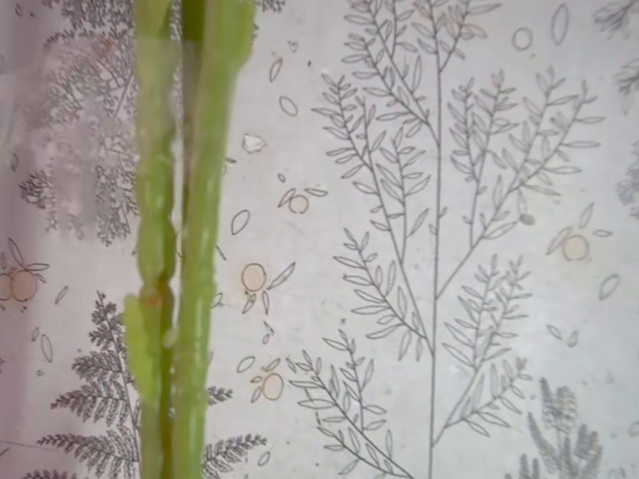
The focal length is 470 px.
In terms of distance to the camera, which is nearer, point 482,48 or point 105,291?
point 105,291

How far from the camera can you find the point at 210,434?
0.145 metres

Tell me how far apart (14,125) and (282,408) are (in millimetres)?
126

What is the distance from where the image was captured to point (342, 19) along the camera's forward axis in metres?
0.157

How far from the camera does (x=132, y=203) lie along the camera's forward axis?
14.4 centimetres

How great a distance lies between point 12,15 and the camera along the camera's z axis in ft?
0.453

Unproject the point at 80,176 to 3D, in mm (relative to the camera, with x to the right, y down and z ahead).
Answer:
(-79, -20, 140)

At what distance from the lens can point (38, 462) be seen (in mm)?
135

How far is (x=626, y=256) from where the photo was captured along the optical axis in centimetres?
16.9

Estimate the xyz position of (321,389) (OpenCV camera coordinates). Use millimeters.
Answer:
(-1, 44, 152)

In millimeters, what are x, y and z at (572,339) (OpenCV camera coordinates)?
(70, 28, 165)

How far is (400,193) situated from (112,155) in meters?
0.093

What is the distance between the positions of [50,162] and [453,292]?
0.134 metres

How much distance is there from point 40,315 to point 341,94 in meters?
0.119

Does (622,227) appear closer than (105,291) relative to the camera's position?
No

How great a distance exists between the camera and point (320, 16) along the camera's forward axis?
156 mm

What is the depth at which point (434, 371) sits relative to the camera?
158 millimetres

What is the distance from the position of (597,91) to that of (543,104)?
15mm

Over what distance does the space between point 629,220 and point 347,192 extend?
0.080 m

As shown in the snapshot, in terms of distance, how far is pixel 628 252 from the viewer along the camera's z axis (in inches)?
6.65

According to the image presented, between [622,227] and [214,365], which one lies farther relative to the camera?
[622,227]
